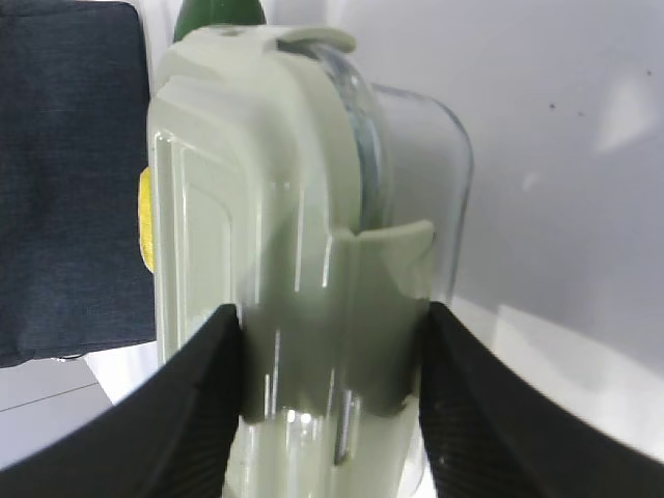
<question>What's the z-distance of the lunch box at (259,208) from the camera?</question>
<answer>~8.9 centimeters.</answer>
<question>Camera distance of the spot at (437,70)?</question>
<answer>~14.0 centimeters.</answer>
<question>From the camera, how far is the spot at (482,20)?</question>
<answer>~12.7 centimeters.</answer>
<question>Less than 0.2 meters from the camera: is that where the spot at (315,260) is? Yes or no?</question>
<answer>Yes.</answer>
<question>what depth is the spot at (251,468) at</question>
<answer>~11.4 centimeters.</answer>
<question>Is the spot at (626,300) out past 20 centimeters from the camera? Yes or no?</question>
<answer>No.</answer>
